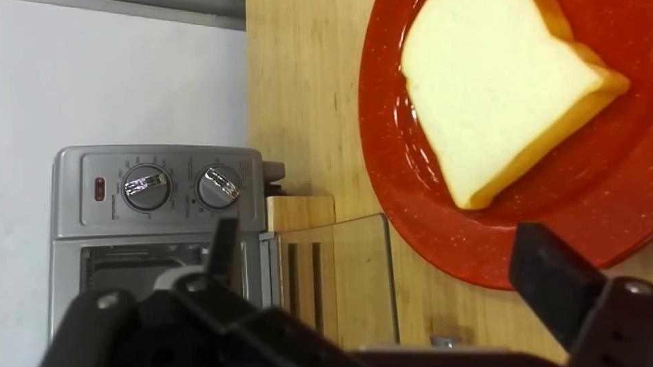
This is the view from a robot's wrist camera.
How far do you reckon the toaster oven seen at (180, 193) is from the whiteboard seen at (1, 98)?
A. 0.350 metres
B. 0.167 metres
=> A
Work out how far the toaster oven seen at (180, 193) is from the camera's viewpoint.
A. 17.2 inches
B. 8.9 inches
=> A
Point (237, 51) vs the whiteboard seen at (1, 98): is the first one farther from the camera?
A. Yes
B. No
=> A
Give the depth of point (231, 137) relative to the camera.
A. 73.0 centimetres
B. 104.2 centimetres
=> A
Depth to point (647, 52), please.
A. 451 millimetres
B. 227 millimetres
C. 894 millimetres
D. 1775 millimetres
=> B
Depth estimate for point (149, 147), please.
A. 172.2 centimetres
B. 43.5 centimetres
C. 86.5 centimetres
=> B
